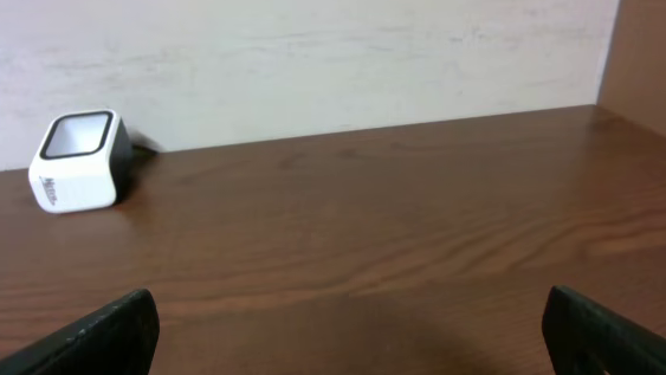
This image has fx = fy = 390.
### delta depth the spot at (495, 147) vs the spot at (38, 241)?
10.2 cm

### The scanner @ (78, 160) vs the spot at (198, 337): is the first one farther from the camera?
yes

### Which is the closer of the two, the spot at (109, 160) or the spot at (205, 57)?
the spot at (109, 160)

### How long would a straight line from the spot at (495, 147) to the scanner @ (78, 160) be?
52.0 cm

### How far back from the lens is the spot at (288, 116)?
58.8 cm

### Estimate the distance that separates the spot at (198, 337) and the spot at (205, 57).
38.6 cm

